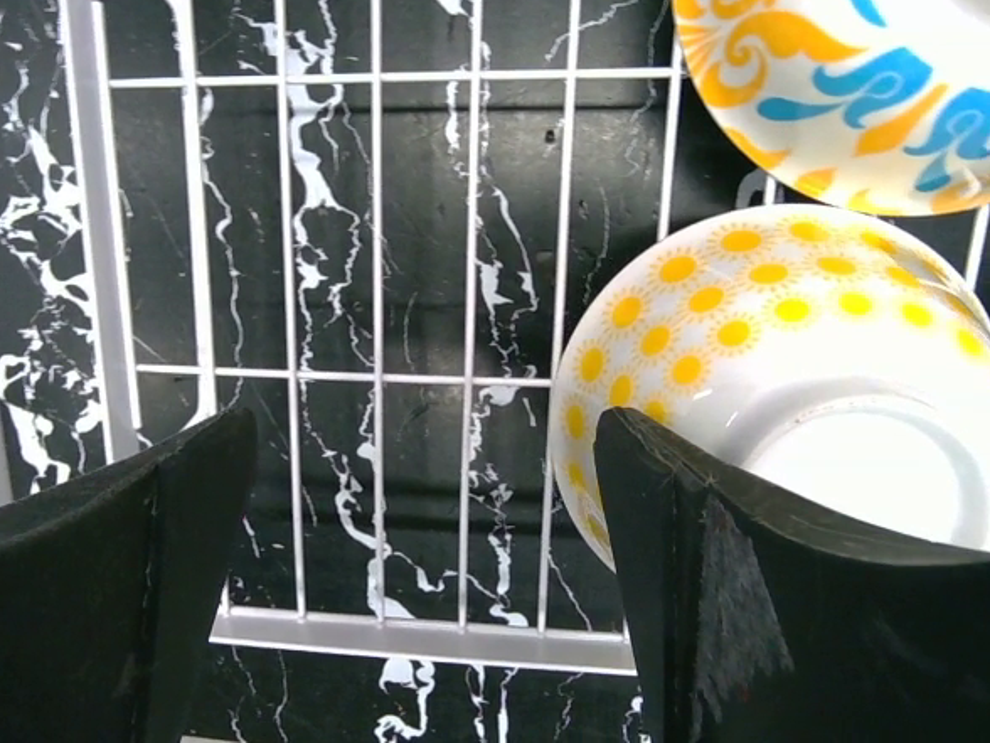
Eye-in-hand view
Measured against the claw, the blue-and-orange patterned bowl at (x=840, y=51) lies right.
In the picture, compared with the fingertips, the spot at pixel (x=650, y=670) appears lower.
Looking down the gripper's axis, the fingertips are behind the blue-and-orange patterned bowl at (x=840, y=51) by 1.6 in.
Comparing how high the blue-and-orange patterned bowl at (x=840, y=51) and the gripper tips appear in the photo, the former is higher.
